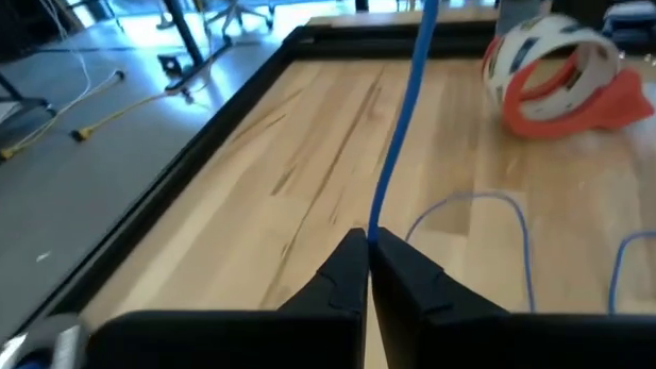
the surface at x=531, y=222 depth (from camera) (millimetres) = 248
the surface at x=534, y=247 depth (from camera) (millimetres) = 234
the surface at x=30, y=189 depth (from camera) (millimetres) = 1916
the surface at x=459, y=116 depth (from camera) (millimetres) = 352
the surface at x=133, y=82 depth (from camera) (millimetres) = 2751
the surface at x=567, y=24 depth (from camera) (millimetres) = 255
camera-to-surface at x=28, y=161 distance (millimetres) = 2160
